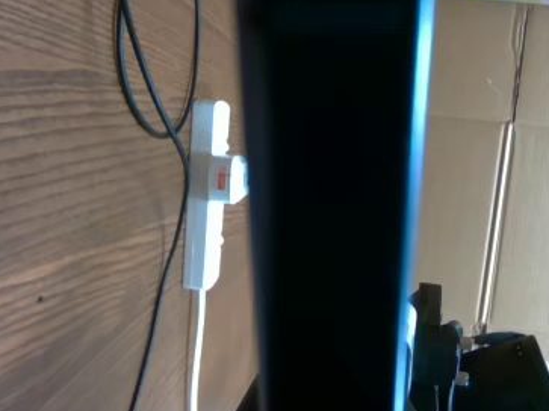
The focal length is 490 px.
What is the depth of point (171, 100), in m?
0.453
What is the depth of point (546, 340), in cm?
92.7
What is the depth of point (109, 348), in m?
0.380
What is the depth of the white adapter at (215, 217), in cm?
54.5
